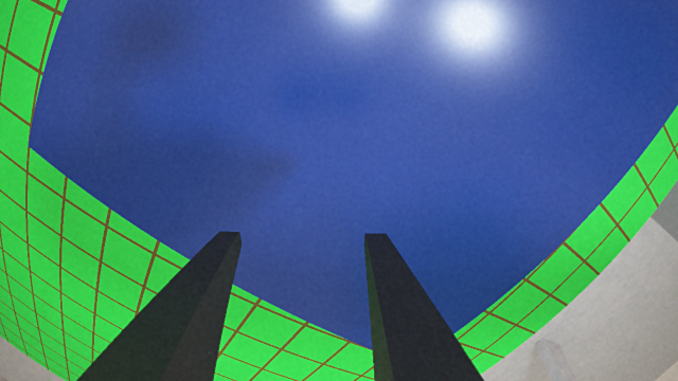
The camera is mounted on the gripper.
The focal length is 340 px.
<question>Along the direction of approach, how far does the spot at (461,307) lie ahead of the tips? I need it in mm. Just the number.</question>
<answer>77</answer>
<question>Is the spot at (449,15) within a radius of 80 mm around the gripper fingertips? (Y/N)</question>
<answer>N</answer>
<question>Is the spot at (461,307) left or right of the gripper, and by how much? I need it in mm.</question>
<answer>right: 109</answer>
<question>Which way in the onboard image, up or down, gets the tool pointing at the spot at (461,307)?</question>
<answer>down</answer>
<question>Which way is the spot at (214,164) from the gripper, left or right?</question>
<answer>left</answer>
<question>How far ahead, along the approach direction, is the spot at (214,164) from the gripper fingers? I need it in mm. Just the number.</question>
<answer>79</answer>
